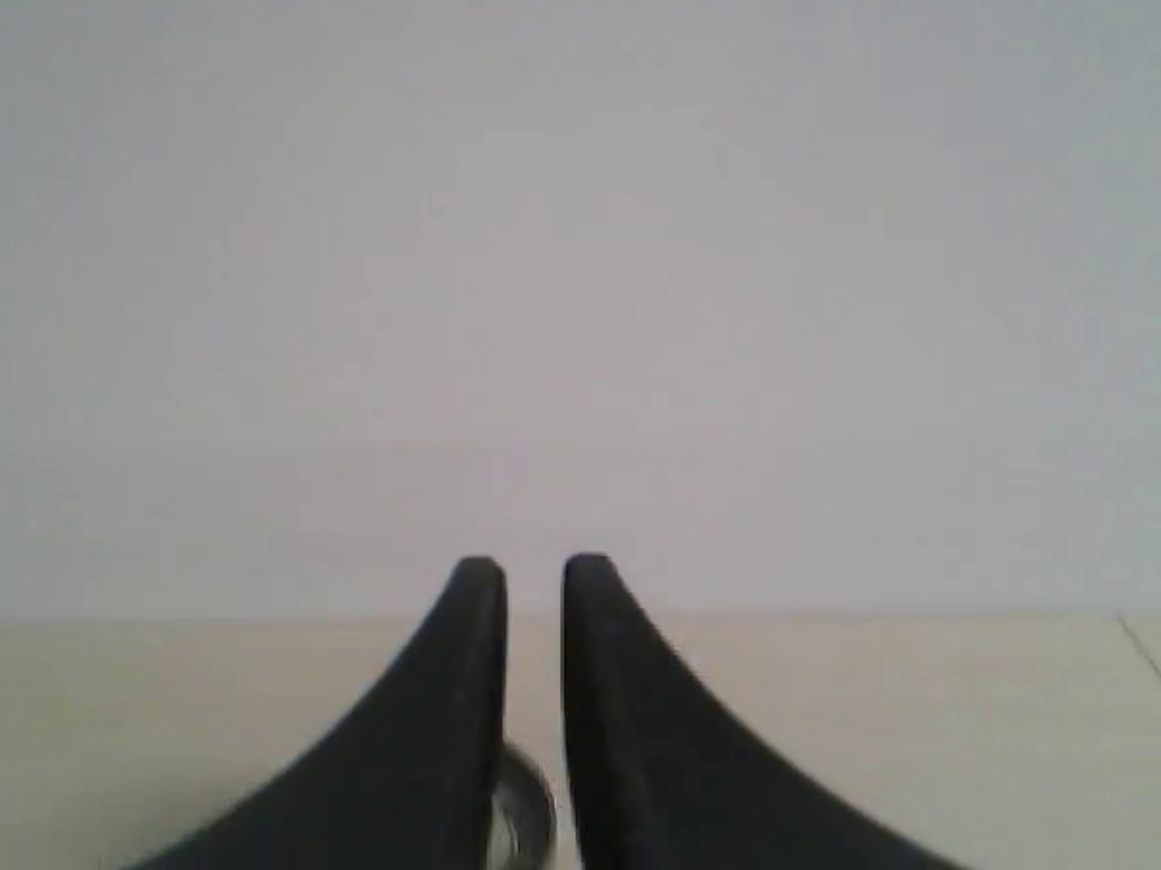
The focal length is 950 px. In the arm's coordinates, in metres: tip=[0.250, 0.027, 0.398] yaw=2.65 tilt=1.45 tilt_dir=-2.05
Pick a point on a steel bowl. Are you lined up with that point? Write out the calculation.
Steel bowl: pixel (528, 822)
Spot straight below the gripper: below the picture
Offset right in the picture ≈ -0.029 m
Offset up in the picture ≈ 0.244 m
Picture right, in the arm's axes = (cos(yaw), sin(yaw)) = (cos(2.65), sin(2.65)) = (-0.882, 0.472)
Picture up, in the arm's axes = (-sin(yaw), cos(yaw)) = (-0.472, -0.882)
Move = offset right * picture right + offset up * picture up = -0.029 * (-0.882, 0.472) + 0.244 * (-0.472, -0.882) = (-0.090, -0.229) m
New position = tip + move = (0.250, 0.027) + (-0.090, -0.229) = (0.160, -0.202) m
Distance to move = sqrt((-0.090)^2 + (-0.229)^2) = 0.246 m
Lined up (within 0.02 m)? 0.246 >= 0.02, so no
